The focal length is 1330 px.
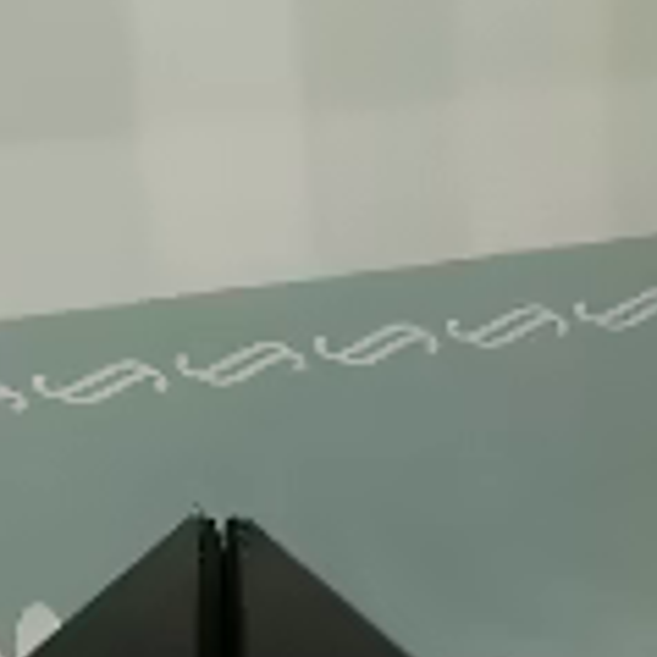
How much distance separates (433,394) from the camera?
13.64 inches

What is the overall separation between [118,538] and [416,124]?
0.128 meters

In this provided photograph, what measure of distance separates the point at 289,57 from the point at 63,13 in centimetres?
5.5

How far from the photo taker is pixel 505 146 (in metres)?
0.339

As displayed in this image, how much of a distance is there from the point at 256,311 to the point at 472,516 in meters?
0.082

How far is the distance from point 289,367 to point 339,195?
0.045 meters

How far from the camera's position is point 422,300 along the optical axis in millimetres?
341

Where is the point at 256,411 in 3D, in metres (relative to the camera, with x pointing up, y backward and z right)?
(-0.021, -0.335, -0.018)

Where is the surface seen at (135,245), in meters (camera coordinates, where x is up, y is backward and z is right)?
(0.020, -0.320, -0.047)

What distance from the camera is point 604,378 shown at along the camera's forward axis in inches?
14.09

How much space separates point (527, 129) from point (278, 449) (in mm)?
102

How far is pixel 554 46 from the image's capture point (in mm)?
337

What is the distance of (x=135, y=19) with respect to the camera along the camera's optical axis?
0.309 metres

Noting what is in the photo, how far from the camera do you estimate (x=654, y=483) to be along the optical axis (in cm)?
36.7

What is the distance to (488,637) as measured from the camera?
14.29 inches

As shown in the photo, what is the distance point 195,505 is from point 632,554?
0.123 meters

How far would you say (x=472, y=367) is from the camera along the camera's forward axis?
348 mm

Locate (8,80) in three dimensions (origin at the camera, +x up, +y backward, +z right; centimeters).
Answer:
(5.8, -30.5, -7.4)
